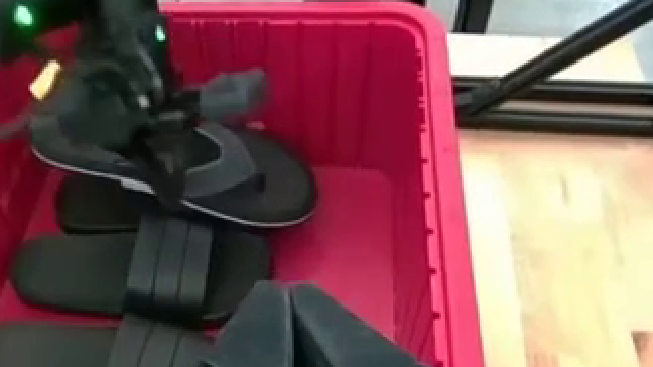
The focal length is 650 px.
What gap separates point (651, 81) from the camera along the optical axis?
0.857 m

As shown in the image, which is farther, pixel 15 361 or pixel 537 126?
pixel 537 126

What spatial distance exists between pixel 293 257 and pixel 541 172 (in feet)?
0.990

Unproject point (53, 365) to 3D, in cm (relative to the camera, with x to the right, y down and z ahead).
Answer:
(-24.1, 16.2, 54.5)

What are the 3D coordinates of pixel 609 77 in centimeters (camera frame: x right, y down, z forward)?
(33.9, -12.8, 85.3)

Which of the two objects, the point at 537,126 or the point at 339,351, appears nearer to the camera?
the point at 339,351

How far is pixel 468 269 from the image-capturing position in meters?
0.439

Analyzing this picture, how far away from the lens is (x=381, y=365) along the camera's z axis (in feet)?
0.250

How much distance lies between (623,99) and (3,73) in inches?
27.57

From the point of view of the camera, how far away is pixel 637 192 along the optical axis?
749mm

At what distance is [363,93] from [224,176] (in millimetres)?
167

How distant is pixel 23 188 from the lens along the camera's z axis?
65.2cm

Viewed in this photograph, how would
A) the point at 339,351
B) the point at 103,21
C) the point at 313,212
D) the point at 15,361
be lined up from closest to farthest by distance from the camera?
the point at 339,351 < the point at 103,21 < the point at 15,361 < the point at 313,212

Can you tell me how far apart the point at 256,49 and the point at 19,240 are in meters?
0.318

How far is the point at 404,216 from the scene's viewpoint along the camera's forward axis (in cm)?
59.8

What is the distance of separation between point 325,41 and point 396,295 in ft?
0.797

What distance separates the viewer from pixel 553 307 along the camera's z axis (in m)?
0.649

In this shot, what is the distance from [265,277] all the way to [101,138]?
23.6cm

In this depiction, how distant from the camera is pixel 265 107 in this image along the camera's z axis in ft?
2.216

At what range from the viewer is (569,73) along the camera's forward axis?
33.86 inches

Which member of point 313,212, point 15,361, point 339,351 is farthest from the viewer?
point 313,212

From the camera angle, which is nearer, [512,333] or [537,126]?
[512,333]

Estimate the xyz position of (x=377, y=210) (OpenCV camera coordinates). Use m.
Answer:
(0.050, 0.029, 0.694)
